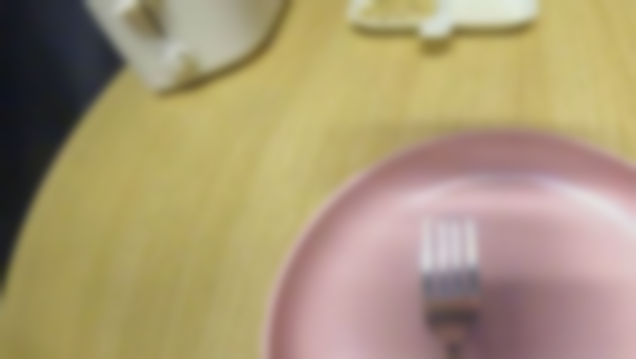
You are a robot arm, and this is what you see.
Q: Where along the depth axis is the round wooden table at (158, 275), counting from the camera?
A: Approx. 0.243 meters.
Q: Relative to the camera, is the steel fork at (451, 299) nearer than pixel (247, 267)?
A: Yes.
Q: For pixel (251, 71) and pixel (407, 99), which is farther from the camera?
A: Pixel (251, 71).
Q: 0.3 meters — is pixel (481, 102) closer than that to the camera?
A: Yes.
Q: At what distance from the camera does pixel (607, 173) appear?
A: Approx. 0.154 meters.
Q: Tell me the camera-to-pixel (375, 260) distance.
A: Approx. 0.183 meters.
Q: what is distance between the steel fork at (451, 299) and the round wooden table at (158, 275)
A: Approx. 0.190 meters.
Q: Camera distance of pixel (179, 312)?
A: Approx. 0.220 meters.
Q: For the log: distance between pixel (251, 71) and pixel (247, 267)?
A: Approx. 0.213 meters.
